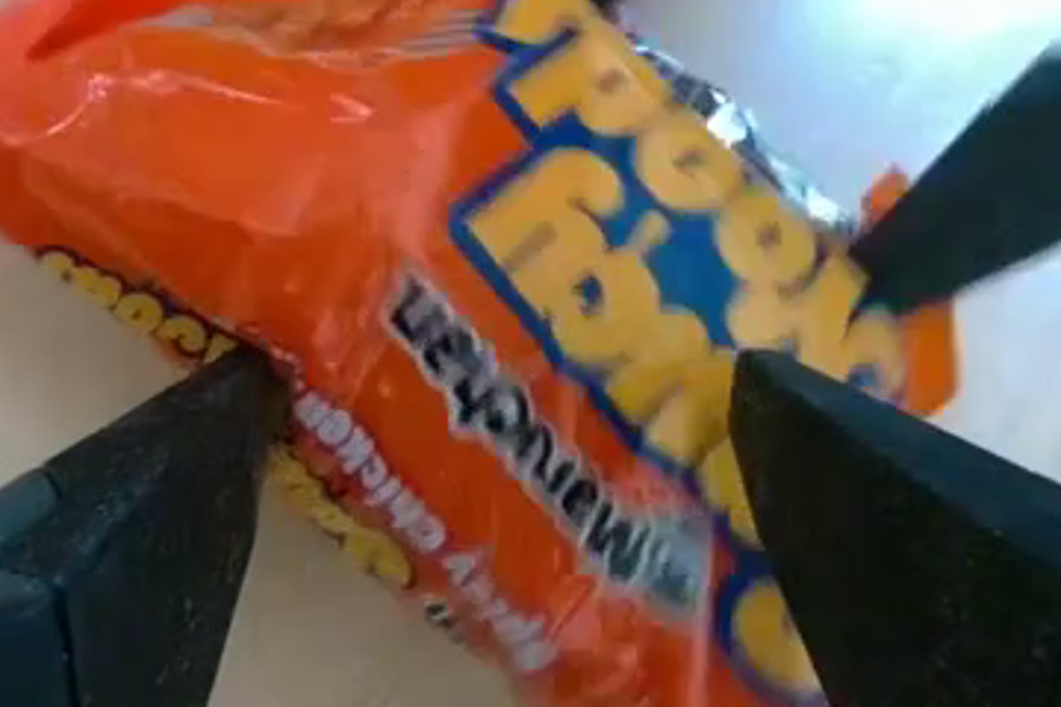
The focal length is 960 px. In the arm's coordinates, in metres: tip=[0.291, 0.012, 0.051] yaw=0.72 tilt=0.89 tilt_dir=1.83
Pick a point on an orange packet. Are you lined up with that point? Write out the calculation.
Orange packet: at (402, 240)
Spot straight below the gripper: (497, 385)
Offset right in the image ≈ -0.014 m
Offset up in the image ≈ 0.015 m
Image right, in the arm's axes = (cos(yaw), sin(yaw)) = (cos(0.72), sin(0.72)) = (0.752, 0.659)
Image up, in the arm's axes = (-sin(yaw), cos(yaw)) = (-0.659, 0.752)
Move = offset right × image right + offset up × image up = -0.014 × (0.752, 0.659) + 0.015 × (-0.659, 0.752) = (-0.020, 0.002) m
Goal = tip + move = (0.291, 0.012) + (-0.020, 0.002) = (0.271, 0.014) m
Length of the move = √((-0.020)² + 0.002²) = 0.02010 m
Lined up (within 0.02 m)? 0.02010 ≥ 0.02, so no
